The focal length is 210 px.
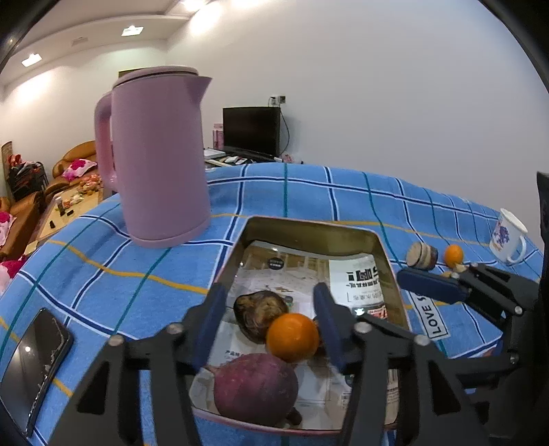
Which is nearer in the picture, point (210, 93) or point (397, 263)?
point (397, 263)

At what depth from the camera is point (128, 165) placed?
197 mm

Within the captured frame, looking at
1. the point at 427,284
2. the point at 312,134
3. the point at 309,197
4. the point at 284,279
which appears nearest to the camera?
the point at 427,284

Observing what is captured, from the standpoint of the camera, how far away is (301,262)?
0.776ft

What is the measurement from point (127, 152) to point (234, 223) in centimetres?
18.2

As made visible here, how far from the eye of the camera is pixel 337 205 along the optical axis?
1.062 feet

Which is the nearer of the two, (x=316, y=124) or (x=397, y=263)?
(x=397, y=263)

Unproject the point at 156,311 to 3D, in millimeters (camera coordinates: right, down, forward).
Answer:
(-103, 70, 163)

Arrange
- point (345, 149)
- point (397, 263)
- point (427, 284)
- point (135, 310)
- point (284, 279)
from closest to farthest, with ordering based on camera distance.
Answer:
point (427, 284) → point (135, 310) → point (284, 279) → point (397, 263) → point (345, 149)

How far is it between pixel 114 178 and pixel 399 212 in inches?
19.03

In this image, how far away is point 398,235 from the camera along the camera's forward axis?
0.289 m

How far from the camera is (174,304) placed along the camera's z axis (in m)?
0.173

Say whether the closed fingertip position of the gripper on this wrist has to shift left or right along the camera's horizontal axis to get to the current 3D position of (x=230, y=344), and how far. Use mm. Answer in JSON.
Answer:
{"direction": "left", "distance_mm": 30}

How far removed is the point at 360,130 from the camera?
1.226 metres

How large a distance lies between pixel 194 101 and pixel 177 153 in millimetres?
68

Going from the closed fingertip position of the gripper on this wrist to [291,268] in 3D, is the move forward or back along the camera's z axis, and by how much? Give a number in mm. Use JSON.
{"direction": "forward", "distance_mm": 99}

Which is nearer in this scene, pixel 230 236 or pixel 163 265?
pixel 163 265

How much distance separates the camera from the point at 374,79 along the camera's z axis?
3.194 feet

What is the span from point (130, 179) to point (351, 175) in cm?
36.2

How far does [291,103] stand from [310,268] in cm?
170.6

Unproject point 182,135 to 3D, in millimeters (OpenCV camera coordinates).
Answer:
(-100, -116, 208)

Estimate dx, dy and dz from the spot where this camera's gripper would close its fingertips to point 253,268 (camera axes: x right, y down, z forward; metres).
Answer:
(-0.017, 0.002, 0.096)

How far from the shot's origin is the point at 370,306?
0.582 ft

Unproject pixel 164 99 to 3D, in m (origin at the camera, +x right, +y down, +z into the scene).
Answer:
(-0.113, -0.146, 0.171)

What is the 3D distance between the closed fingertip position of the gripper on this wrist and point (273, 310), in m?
0.028

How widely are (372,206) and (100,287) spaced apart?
419 millimetres

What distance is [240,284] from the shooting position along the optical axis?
0.680ft
